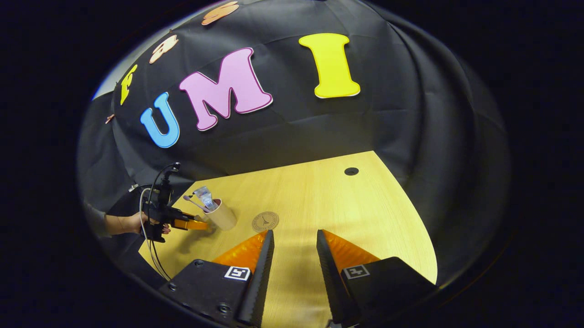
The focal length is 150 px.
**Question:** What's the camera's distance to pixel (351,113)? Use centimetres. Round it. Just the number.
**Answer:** 50

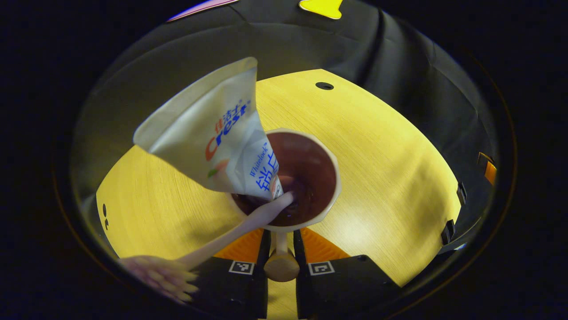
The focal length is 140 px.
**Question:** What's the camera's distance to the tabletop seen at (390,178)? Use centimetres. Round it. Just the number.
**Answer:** 20

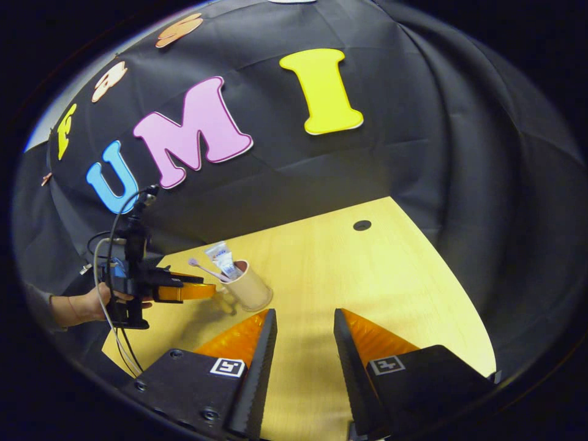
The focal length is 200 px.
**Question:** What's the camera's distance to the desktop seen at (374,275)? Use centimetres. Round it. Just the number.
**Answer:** 38

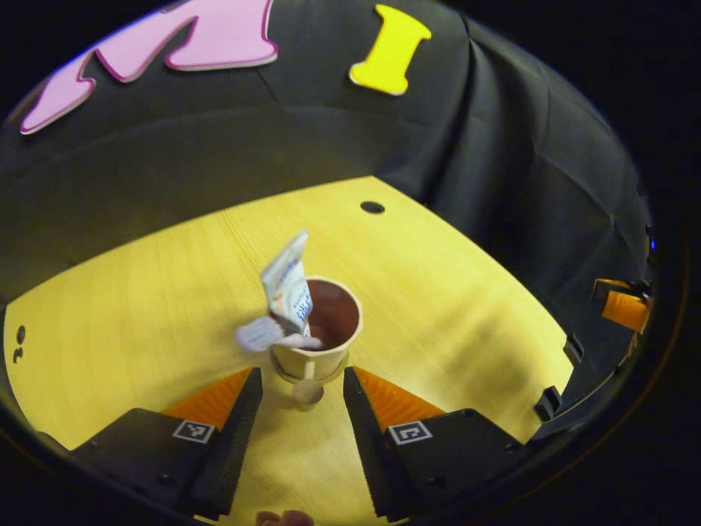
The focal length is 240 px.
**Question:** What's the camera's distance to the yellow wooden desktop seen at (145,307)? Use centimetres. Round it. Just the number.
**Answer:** 22

